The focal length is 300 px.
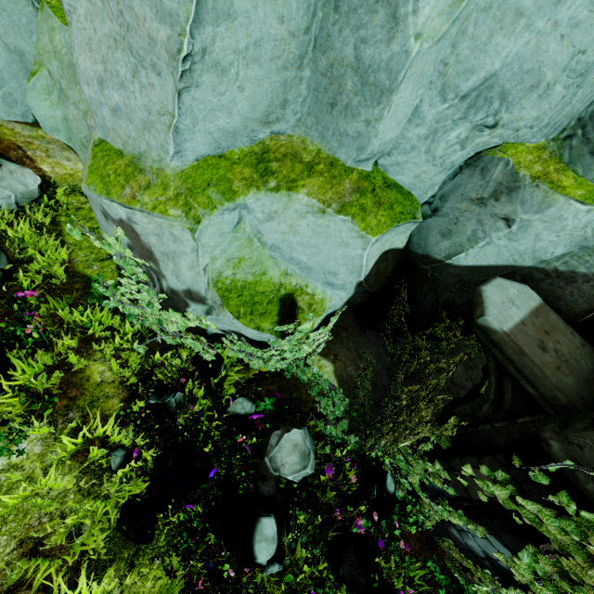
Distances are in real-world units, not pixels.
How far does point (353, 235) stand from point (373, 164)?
97 centimetres

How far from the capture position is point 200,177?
3.53 meters

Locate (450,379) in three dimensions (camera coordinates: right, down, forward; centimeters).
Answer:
(331, 177, 641)

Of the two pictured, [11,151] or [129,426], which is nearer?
[129,426]

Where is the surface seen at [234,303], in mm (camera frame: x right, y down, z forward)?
(-853, 82, 4043)

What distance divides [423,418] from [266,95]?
4566 millimetres

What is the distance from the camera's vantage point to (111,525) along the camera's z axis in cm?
320

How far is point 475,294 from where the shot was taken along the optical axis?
2.94 metres

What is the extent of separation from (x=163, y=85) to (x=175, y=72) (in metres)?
0.30

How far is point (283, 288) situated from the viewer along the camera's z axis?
14.3ft

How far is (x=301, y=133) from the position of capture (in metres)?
3.65

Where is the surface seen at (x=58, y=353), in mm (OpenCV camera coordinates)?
(-3159, 742, 3926)

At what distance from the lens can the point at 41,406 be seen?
3.50 meters

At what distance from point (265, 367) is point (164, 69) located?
4.17 metres

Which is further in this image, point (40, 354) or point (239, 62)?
point (40, 354)

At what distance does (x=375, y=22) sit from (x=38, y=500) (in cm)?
573

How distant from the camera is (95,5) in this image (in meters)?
2.97

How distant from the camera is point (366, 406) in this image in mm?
5320

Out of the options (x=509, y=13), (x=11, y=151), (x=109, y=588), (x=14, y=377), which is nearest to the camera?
(x=509, y=13)

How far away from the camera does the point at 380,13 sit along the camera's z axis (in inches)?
100

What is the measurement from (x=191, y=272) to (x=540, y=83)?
4238 mm

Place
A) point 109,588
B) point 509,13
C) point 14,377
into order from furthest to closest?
point 14,377 → point 109,588 → point 509,13

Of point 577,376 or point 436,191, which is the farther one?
point 436,191
